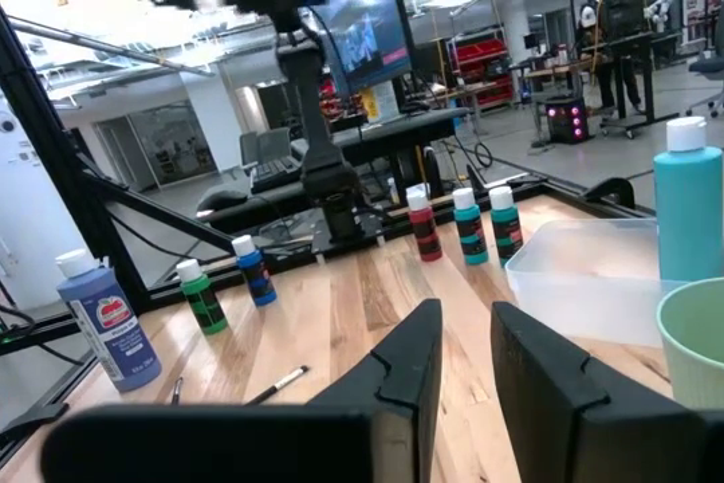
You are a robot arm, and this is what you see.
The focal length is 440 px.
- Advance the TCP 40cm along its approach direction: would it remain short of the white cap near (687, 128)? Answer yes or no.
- no
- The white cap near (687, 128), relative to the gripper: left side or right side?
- right
